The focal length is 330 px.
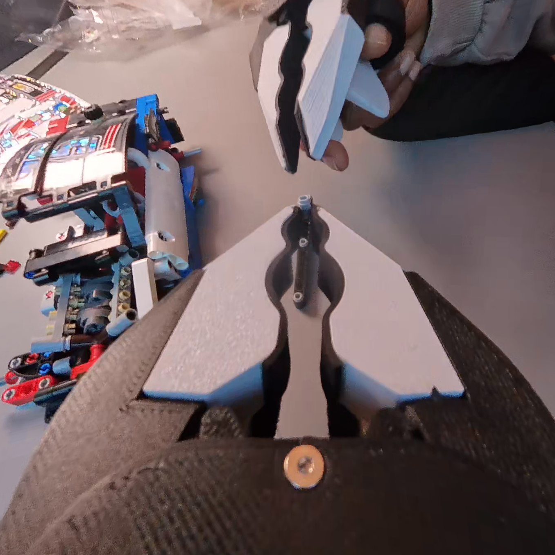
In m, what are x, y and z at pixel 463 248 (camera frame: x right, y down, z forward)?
(0.121, -0.019, 0.201)

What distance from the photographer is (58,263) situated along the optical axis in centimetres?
18.7

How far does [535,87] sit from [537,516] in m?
0.32

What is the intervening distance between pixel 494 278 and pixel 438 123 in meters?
0.14

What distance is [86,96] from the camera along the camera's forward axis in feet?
1.30

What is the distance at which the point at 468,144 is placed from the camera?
0.24m

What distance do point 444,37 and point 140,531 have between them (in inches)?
11.77

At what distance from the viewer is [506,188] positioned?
217mm

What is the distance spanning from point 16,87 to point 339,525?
20.36 inches

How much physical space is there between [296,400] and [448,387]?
0.398 feet

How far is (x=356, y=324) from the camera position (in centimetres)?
7.9

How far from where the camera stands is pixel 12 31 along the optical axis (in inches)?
18.55

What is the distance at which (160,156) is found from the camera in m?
0.23

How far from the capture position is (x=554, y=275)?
180 millimetres

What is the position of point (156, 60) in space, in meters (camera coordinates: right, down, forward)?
(-0.156, -0.289, 0.420)

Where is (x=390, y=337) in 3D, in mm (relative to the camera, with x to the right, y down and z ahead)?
(27, 13, 76)

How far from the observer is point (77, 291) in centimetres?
20.1

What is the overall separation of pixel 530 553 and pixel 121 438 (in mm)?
63
